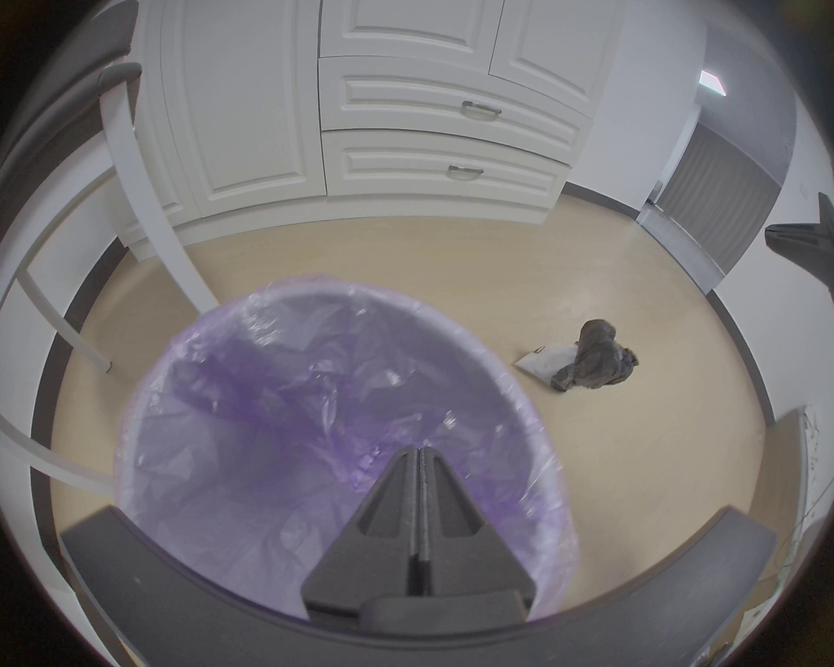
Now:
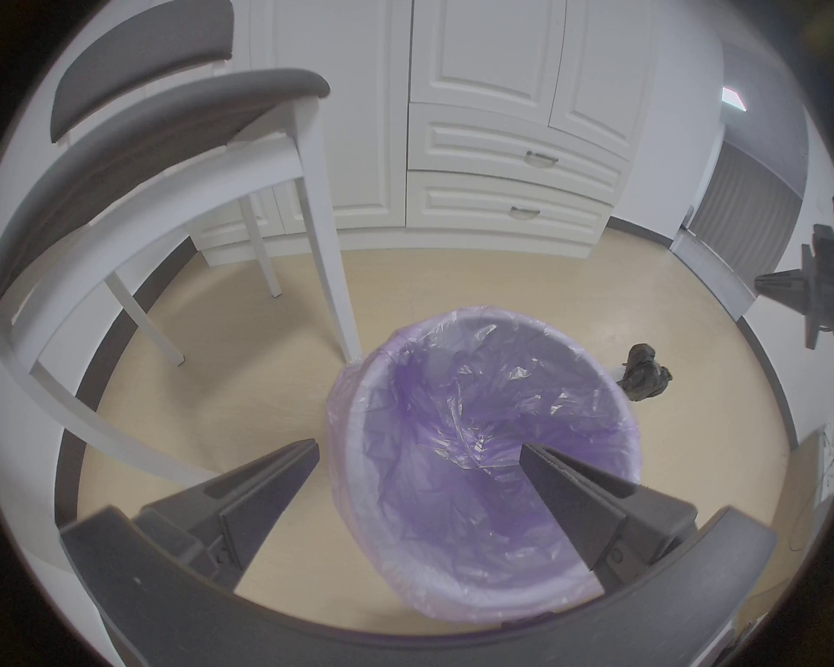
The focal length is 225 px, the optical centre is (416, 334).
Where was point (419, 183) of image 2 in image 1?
[336, 145]
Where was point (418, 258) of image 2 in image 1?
[344, 229]
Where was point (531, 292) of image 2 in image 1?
[472, 261]
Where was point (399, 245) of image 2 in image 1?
[325, 217]
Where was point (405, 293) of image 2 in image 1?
[321, 270]
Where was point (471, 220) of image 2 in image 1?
[402, 183]
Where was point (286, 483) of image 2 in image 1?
on the gripper
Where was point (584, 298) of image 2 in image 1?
[536, 266]
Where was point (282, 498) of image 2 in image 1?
on the gripper
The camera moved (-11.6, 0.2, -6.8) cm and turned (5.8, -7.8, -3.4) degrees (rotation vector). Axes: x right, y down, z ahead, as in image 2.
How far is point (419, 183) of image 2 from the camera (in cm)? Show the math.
Match in image 1: (336, 145)
Lens distortion: too large to triangulate
Depth by eye ≈ 58.0 cm
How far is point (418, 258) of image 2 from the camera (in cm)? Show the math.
Match in image 1: (344, 229)
Lens distortion: too large to triangulate
Depth by eye ≈ 72.2 cm
